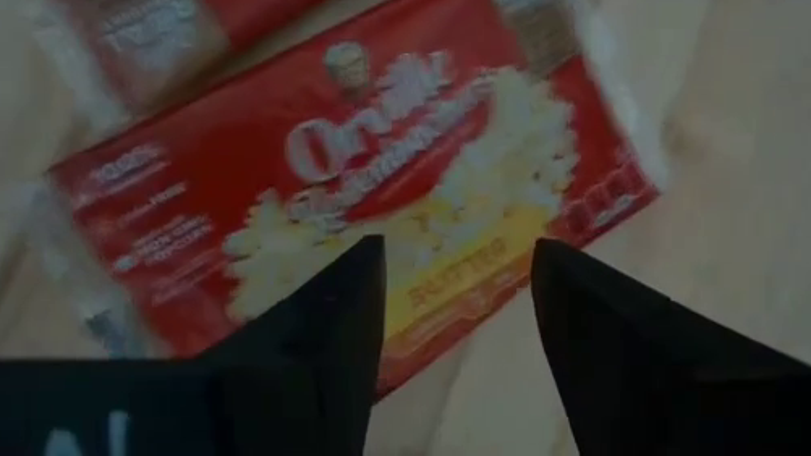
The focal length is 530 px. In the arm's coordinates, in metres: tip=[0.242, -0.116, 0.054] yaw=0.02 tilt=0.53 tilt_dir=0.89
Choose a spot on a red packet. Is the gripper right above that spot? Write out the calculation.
Red packet: pixel (366, 190)
Where the gripper would land: (397, 243)
Offset right in the picture ≈ -0.010 m
Offset up in the picture ≈ 0.015 m
Picture right, in the arm's axes = (cos(yaw), sin(yaw)) = (cos(0.02), sin(0.02)) = (1.000, 0.020)
Picture up, in the arm's axes = (-sin(yaw), cos(yaw)) = (-0.020, 1.000)
Move = offset right × picture right + offset up × picture up = -0.010 × (1.000, 0.020) + 0.015 × (-0.020, 1.000) = (-0.010, 0.015) m
Goal = tip + move = (0.242, -0.116) + (-0.010, 0.015) = (0.232, -0.101) m
Distance to move = √((-0.010)² + 0.015²) = 0.018 m
Lined up (within 0.02 m)? 0.018 < 0.02, so yes
